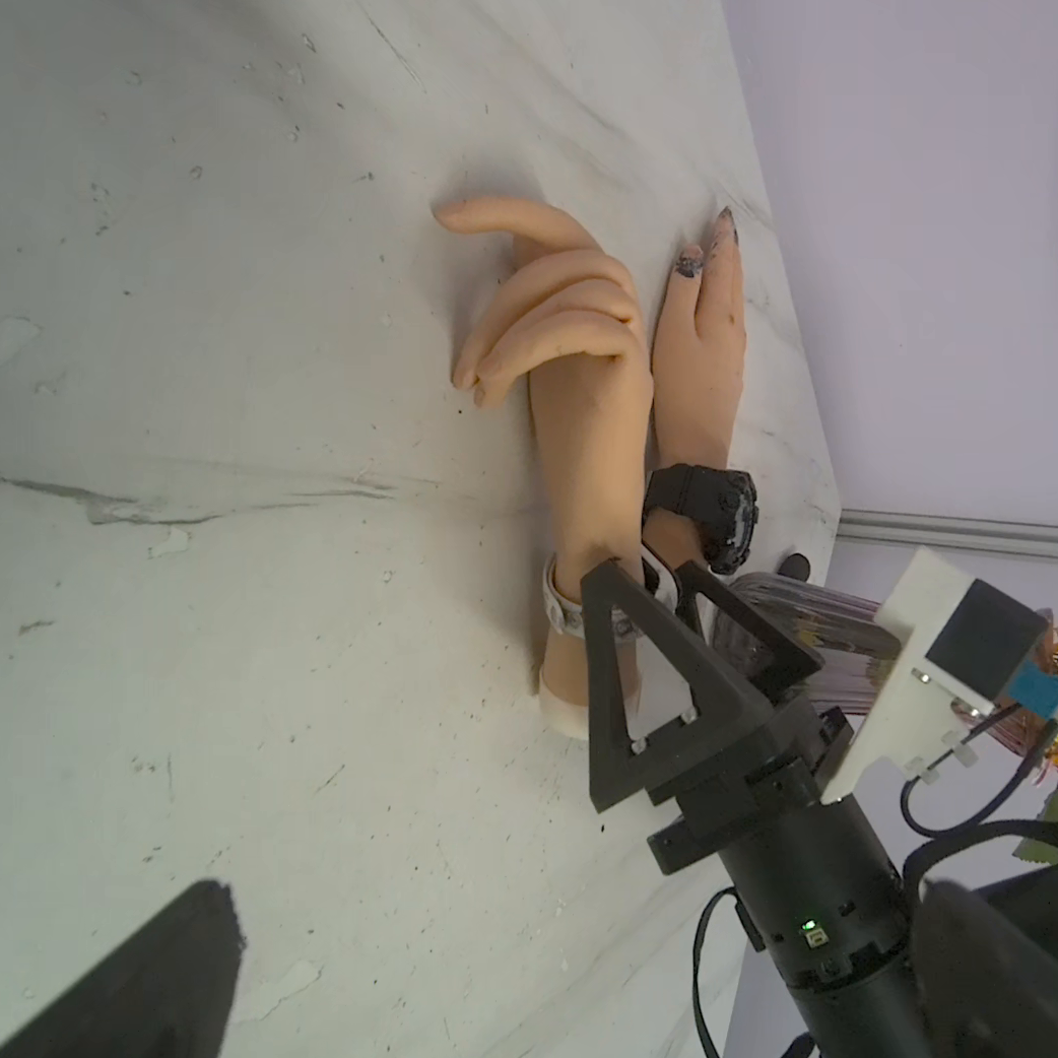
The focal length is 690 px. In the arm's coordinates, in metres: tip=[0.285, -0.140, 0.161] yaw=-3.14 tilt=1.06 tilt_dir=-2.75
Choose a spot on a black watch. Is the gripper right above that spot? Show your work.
Black watch: pixel (703, 493)
Where the gripper would land: (83, 710)
Error right in the image ≈ 0.273 m
Error up in the image ≈ 0.035 m
Image right, in the arm's axes = (cos(yaw), sin(yaw)) = (cos(-3.14), sin(-3.14)) = (-1.000, -0.002)
Image up, in the arm's axes = (-sin(yaw), cos(yaw)) = (0.002, -1.000)
Move = error right · image right + error up · image up = 0.273 · (-1.000, -0.002) + 0.035 · (0.002, -1.000) = (-0.273, -0.036) m
Goal = tip + move = (0.285, -0.140) + (-0.273, -0.036) = (0.012, -0.176) m
Length of the move = √((-0.273)² + (-0.036)²) = 0.275 m
Lined up (within 0.02 m)? 0.275 ≥ 0.02, so no
